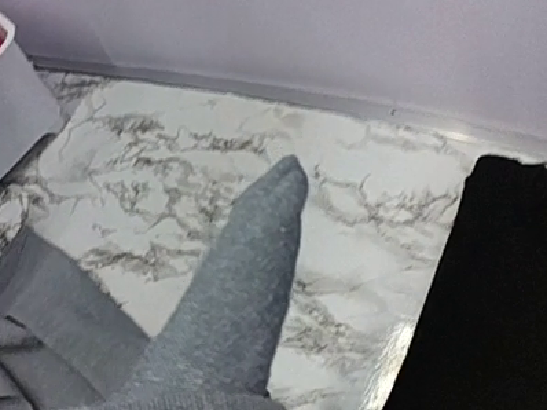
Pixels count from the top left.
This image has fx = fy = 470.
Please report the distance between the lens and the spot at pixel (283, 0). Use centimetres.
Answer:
Approx. 43.5 cm.
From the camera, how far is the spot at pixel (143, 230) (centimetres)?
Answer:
Approx. 50.1 cm.
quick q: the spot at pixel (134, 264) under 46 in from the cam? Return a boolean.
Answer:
True
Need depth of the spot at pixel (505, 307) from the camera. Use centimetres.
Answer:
Approx. 35.5 cm.
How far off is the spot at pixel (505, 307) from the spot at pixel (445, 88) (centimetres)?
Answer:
Approx. 22.0 cm.
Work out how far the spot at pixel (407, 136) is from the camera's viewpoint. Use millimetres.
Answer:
Approx. 473 mm.
